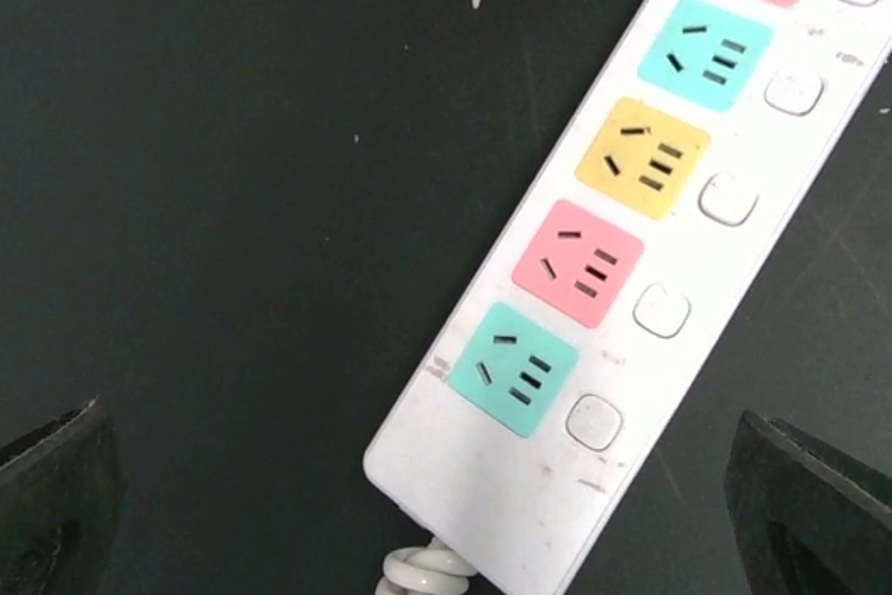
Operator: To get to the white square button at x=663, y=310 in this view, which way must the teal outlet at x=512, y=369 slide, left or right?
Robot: right
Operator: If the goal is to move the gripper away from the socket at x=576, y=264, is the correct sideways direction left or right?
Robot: left
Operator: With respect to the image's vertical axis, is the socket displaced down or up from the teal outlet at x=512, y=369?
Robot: up
